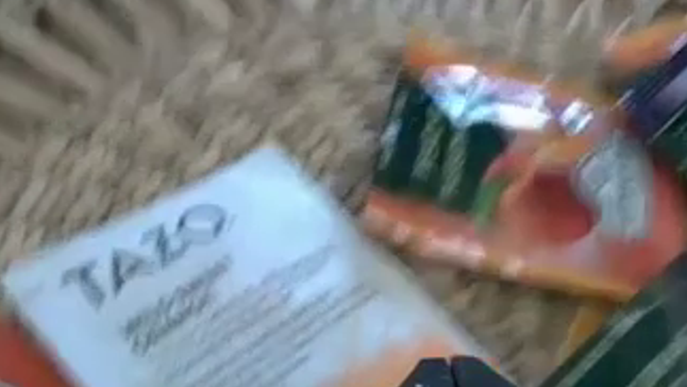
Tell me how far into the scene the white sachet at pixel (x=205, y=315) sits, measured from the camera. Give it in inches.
About 5.4 in
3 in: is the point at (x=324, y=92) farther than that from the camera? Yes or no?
Yes
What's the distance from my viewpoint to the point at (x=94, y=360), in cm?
About 12.9 cm
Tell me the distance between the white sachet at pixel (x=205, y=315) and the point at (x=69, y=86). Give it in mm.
About 75 mm
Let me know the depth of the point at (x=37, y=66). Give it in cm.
About 17.7 cm
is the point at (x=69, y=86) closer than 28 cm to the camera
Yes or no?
Yes
